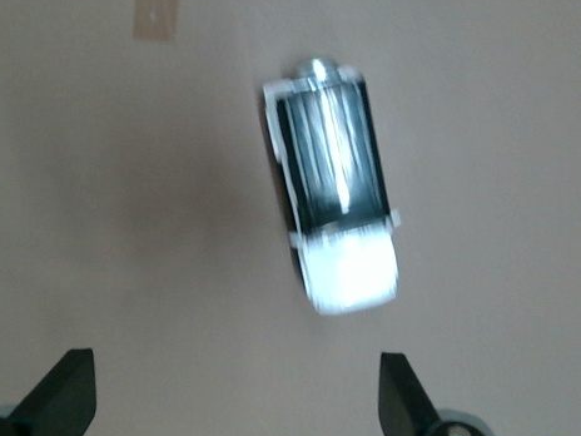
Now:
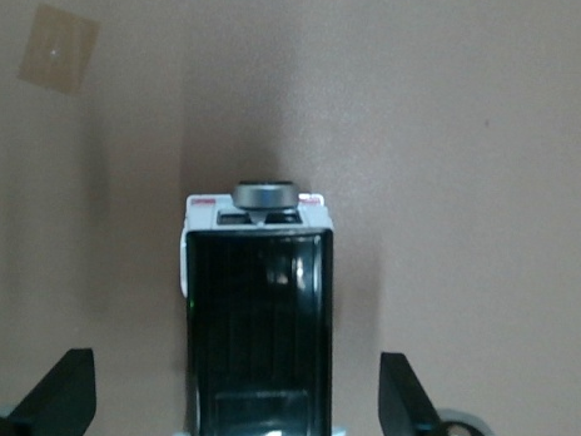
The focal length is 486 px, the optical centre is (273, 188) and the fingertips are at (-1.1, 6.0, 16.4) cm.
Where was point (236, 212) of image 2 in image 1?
[299, 81]
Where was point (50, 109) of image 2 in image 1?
[157, 55]
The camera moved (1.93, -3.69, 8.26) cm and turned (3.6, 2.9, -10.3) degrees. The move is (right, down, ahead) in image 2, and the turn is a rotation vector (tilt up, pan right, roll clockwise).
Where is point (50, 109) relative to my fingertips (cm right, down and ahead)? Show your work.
In image 1: (157, 55)
Lens distortion: small
With the camera's turn undone = (157, 55) rotated by (-3.6, -2.9, 10.3) degrees = (156, 65)
Disparity in x = 156 - 50 = 106 px
Pixels from centre = 156 - 273 = -117 px
Depth = (focal length * move right - pixels from centre * move ahead) / disparity = (486 * 1.93 - (-117) * 8.26) / 106 = (937.98 - (-966.42)) / 106 = 1904.4 / 106 = 18.0 cm
Right of the camera = (x - centre x) * depth / focal length = (50 - 273) * 18.0 / 486 = -8.3 cm
Down from the camera = (y - centre y) * depth / focal length = (109 - 188) * 18.0 / 486 = -2.9 cm
From the fingertips = (right, down, depth) - fingertips = (-8.3, -2.9, 18.0) - (-1.1, 6.0, 16.4) = (-7.2, -8.9, 1.6) cm
Between the fingers? no
